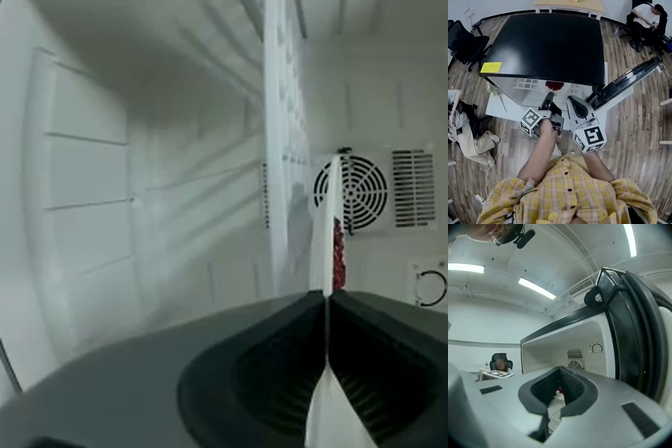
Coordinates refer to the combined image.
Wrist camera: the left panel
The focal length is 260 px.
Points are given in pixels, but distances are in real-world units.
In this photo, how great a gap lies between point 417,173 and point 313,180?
0.377 ft

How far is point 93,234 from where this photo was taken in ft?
0.934

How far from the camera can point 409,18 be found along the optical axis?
0.140 meters

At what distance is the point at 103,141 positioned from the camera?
11.19 inches

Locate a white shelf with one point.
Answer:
[279, 79]

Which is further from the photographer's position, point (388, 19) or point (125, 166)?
point (125, 166)

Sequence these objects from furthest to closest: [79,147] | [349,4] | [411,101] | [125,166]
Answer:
[125,166] → [79,147] → [411,101] → [349,4]

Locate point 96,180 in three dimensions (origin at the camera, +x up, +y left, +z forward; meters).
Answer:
(0.042, 0.138, 0.283)

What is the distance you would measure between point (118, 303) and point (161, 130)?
20.5 centimetres

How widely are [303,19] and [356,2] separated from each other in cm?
5.2

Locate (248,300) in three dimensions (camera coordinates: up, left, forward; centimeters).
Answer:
(-8.7, -2.5, 30.1)

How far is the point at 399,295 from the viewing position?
9.65 inches

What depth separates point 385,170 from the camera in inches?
8.87

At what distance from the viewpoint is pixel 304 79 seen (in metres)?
0.237

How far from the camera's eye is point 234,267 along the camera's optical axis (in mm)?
300

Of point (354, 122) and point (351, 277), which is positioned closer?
point (354, 122)

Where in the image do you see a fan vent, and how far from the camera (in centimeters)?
(356, 192), 23.4 centimeters

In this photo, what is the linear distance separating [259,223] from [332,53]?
0.204 metres

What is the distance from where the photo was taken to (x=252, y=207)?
0.919ft
